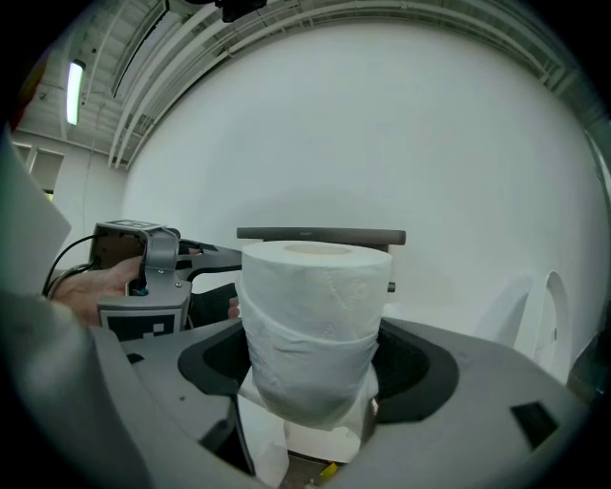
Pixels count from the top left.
[request] Which is the more distant of the spot at x=397, y=279 and the spot at x=313, y=159? Answer in a sentence.
[reply] Comparing the spot at x=313, y=159 and the spot at x=397, y=279, the more distant object is the spot at x=313, y=159.
[request] Which is the more distant of the spot at x=409, y=191 and the spot at x=227, y=192? Answer in a sentence.
[reply] Comparing the spot at x=227, y=192 and the spot at x=409, y=191, the more distant object is the spot at x=227, y=192.
[request] Which is the more distant of the spot at x=192, y=219 and the spot at x=430, y=153? Answer in a sentence.
[reply] Comparing the spot at x=430, y=153 and the spot at x=192, y=219, the more distant object is the spot at x=192, y=219.
[request] Tell me the distance from the viewpoint to the spot at x=299, y=133. Answer in a sentence.
[reply] In camera coordinates, the spot at x=299, y=133 has a depth of 13.1in.
